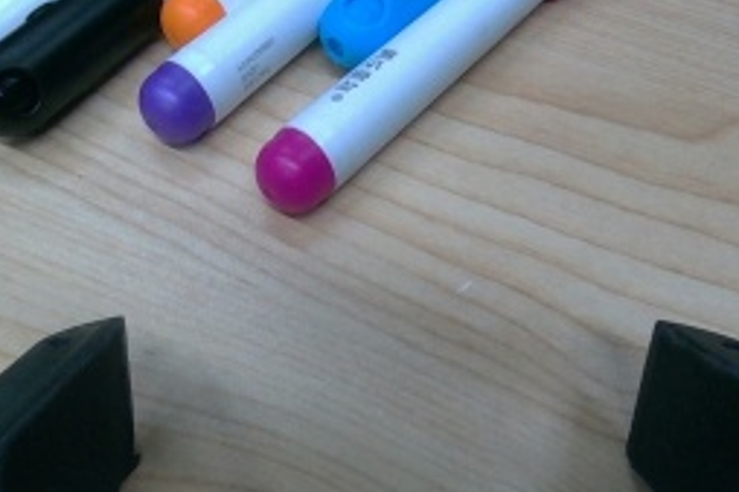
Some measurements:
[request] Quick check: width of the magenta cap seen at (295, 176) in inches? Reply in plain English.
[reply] Looks like 0.6 inches.
